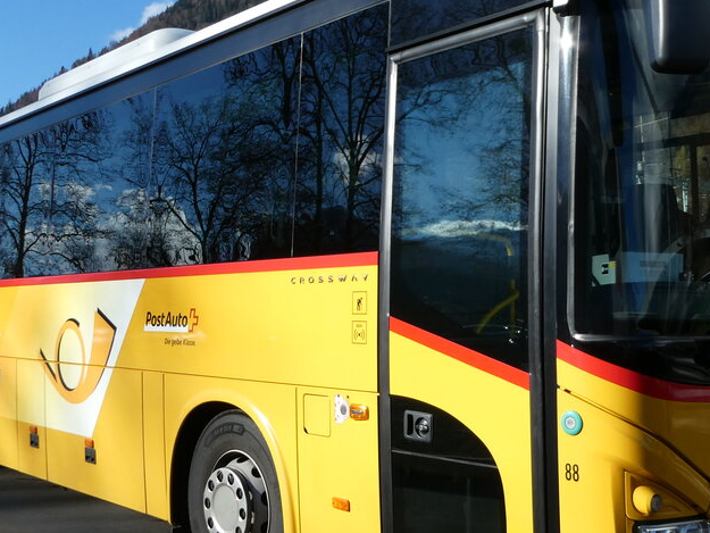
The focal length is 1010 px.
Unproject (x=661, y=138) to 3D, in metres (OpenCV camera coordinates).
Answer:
(1.16, -0.48, 3.77)

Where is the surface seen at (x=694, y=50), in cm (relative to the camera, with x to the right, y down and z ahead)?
(116, -74, 342)

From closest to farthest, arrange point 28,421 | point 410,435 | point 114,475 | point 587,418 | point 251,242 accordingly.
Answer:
point 587,418 < point 410,435 < point 251,242 < point 114,475 < point 28,421

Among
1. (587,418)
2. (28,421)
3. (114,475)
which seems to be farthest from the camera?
(28,421)

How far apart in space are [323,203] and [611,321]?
181 centimetres

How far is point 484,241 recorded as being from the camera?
410cm

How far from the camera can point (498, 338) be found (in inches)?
157

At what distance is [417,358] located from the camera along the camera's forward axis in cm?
430

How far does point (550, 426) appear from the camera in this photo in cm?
372

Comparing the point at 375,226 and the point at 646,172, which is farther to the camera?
the point at 375,226

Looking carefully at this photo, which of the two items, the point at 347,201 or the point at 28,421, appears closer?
the point at 347,201

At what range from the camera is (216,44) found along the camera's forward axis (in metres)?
6.06

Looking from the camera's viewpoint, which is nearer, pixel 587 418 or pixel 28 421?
pixel 587 418

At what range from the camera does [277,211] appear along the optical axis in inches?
208

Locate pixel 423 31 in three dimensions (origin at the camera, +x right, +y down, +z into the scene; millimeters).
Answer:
(307, -1054, 4516)

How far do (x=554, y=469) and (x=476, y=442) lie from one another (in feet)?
1.36

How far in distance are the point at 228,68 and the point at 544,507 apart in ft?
10.8

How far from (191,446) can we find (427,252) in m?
2.41

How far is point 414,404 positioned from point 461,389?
0.29m

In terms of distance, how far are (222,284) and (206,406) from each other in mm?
734

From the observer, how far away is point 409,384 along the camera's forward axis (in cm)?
433

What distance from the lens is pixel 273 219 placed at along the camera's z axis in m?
5.31

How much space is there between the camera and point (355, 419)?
4.63m
